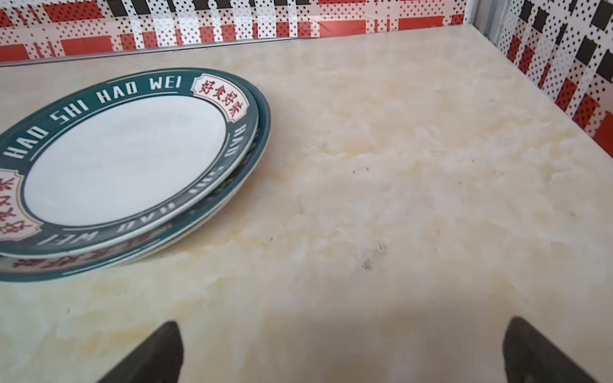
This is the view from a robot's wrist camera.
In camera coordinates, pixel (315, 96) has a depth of 32.0 cm.
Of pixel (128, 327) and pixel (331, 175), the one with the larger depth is pixel (331, 175).
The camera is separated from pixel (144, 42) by 46.1 cm.
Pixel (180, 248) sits 21.6 cm from the camera.
